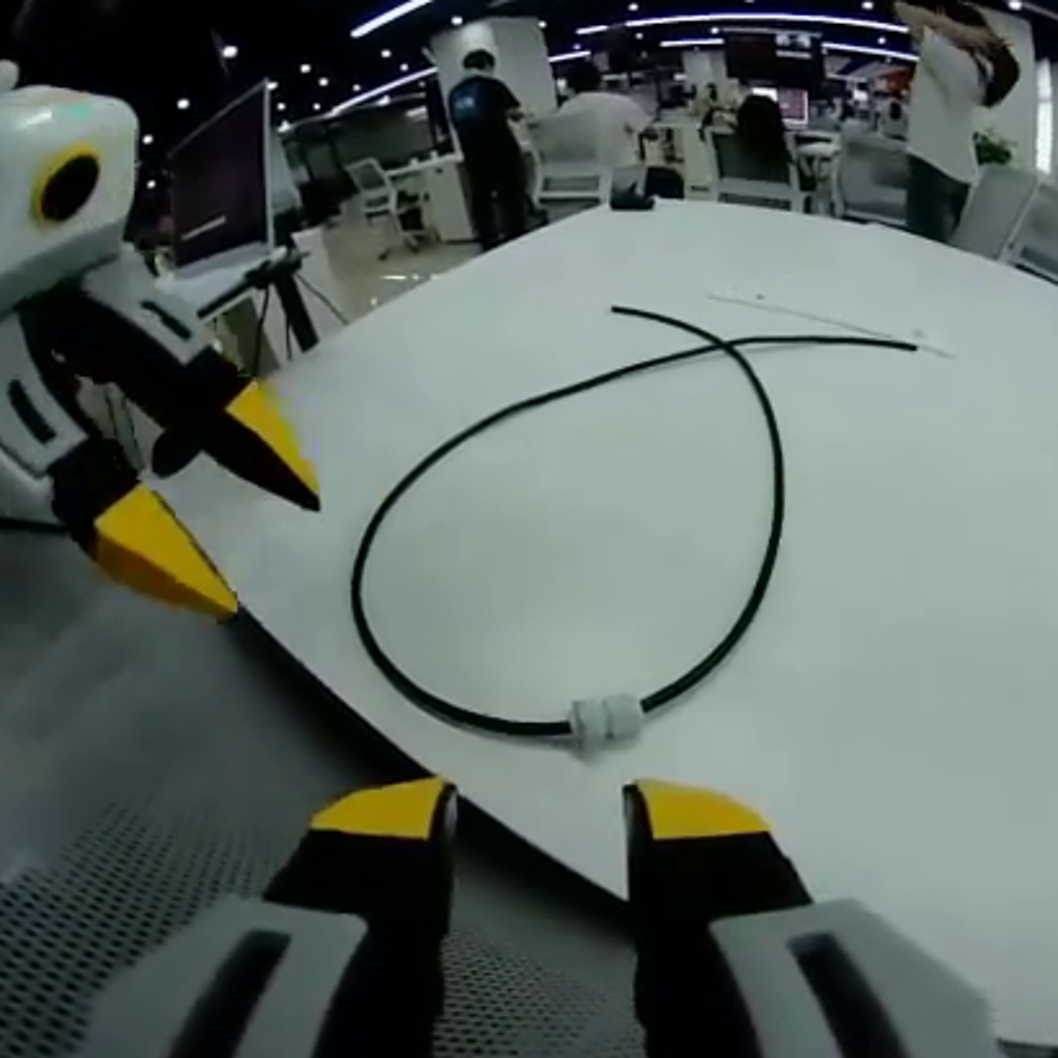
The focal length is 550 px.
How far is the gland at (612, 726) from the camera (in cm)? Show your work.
Actual size ≈ 3.1 cm
Endpoints: (571, 726), (641, 726)
Apparent size = 641 - 571 = 70 px
Depth = focal length × actual size / apparent size = 550 × 3.1 / 70 = 24.4 cm
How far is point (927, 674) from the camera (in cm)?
22.2
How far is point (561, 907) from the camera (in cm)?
18.5
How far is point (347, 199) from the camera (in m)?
4.726
